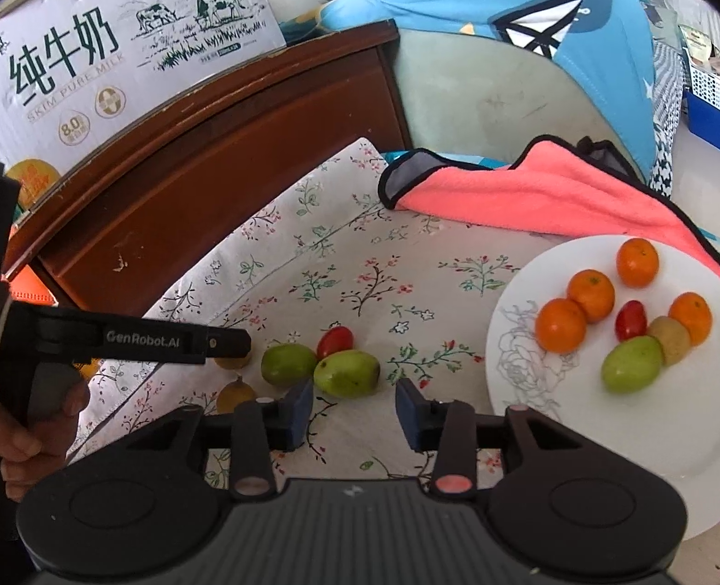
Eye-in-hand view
How far is the spot at pixel (208, 295) from me, looking through this camera? The distance between the camera and the spot at pixel (208, 295) comes out to 30.1 cm.
What's the depth to the spot at pixel (148, 87)? The spot at pixel (148, 87) appears at a camera distance of 23.9 cm.
Looking from the camera, how much further away is the spot at pixel (374, 138) than the spot at pixel (451, 430)? Behind the spot at pixel (451, 430), at a greater camera distance, sits the spot at pixel (374, 138), by 32.9 cm.
